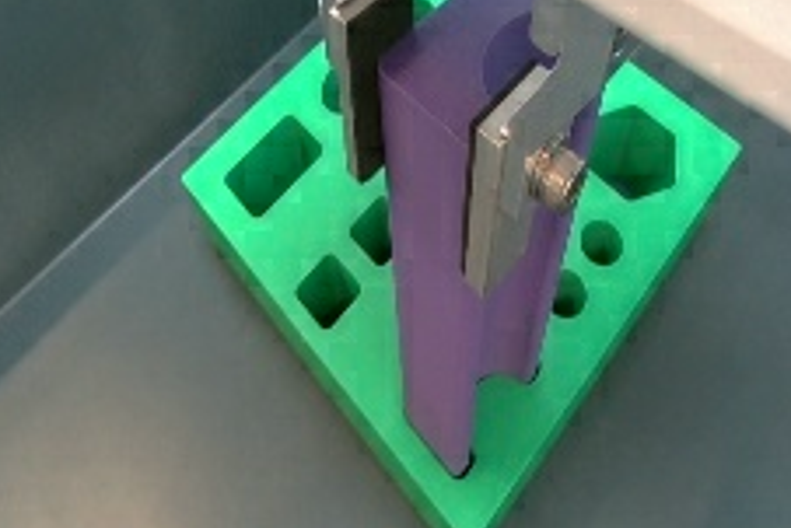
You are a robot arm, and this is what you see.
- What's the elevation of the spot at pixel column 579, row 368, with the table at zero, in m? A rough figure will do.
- Roughly 0.05m.
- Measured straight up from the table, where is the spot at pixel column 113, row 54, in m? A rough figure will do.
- Roughly 0.06m.
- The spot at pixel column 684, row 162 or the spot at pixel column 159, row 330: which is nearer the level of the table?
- The spot at pixel column 159, row 330.
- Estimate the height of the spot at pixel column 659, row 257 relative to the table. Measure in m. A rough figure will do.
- Roughly 0.05m.
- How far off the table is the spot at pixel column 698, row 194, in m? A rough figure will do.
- Roughly 0.05m.
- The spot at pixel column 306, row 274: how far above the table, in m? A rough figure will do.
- Roughly 0.05m.
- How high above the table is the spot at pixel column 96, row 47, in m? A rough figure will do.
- Roughly 0.07m.
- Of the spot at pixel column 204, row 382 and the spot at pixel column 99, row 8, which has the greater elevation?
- The spot at pixel column 99, row 8.
